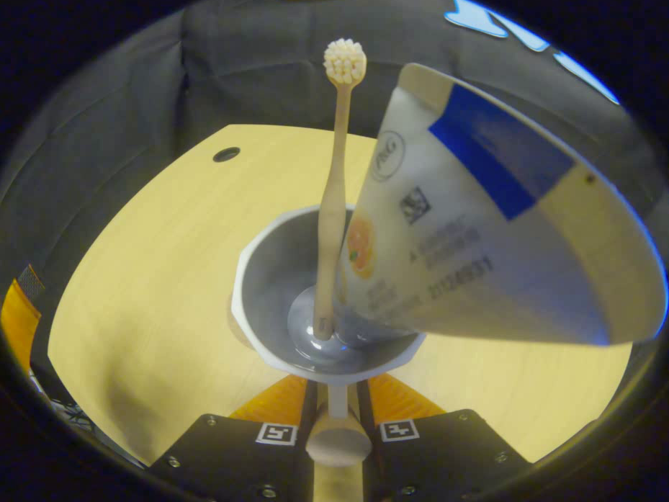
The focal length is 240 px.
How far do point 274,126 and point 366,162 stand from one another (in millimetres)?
259

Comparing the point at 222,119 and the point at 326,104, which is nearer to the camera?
the point at 326,104

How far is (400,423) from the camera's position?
0.062 metres

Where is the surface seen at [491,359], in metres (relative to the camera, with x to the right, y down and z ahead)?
(0.158, 0.120, 0.167)

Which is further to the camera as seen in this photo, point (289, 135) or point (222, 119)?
point (222, 119)

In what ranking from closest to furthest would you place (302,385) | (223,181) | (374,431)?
(374,431)
(302,385)
(223,181)

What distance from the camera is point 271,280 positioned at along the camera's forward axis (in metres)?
0.113

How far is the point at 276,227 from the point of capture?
0.093 metres

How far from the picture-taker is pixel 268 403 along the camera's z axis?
83mm

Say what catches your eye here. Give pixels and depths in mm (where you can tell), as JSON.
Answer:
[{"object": "toothpaste tube", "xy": [492, 225]}, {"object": "white cup", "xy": [254, 283], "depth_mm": 94}, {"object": "toothbrush", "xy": [333, 211], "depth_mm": 100}]

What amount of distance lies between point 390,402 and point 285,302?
92 millimetres

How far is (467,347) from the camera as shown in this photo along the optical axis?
17.7 cm

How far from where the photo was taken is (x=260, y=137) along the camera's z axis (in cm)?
39.5

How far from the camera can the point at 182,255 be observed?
0.235m

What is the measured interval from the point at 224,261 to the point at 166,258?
0.296 feet

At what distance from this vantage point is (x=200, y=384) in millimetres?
154

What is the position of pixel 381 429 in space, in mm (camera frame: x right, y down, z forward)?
(17, 74, 59)

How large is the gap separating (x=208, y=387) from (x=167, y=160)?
75.3 cm
